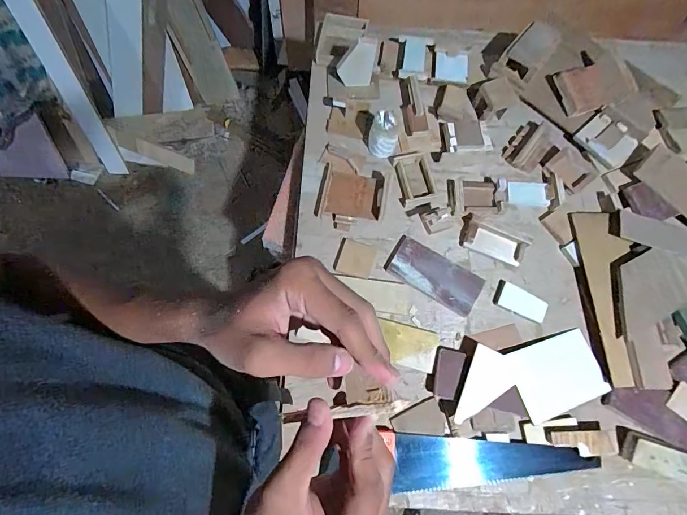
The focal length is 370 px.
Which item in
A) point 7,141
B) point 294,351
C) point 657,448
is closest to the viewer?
point 294,351

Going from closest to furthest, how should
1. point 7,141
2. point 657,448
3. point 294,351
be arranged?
point 294,351 → point 657,448 → point 7,141

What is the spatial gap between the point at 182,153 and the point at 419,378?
1565 millimetres

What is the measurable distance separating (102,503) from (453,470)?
650 millimetres

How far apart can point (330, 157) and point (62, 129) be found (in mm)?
1462

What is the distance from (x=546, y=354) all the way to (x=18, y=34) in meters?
2.03

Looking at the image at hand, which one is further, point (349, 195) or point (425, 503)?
point (349, 195)

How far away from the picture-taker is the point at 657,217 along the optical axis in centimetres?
83.5

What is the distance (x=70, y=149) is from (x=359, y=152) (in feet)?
5.00

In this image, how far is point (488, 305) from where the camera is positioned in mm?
803

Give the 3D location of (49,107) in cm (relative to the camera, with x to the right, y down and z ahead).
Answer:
(-125.4, -64.2, 159.3)

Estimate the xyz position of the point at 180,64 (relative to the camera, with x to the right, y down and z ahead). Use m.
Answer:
(-0.781, -0.925, 1.791)

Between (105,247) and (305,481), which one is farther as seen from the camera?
(105,247)

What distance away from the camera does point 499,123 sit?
2.983ft

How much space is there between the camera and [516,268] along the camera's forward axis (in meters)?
0.82

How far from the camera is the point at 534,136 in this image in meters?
0.90

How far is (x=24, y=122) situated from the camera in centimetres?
162.4

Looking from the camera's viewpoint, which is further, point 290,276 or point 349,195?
point 349,195

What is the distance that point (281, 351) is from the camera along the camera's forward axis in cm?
22.4

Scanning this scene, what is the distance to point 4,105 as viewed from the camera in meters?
1.59

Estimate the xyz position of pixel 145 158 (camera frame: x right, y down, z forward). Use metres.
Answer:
(-0.929, -0.462, 1.753)

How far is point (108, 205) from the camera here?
173.6cm

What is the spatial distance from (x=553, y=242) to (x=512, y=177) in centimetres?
18.0
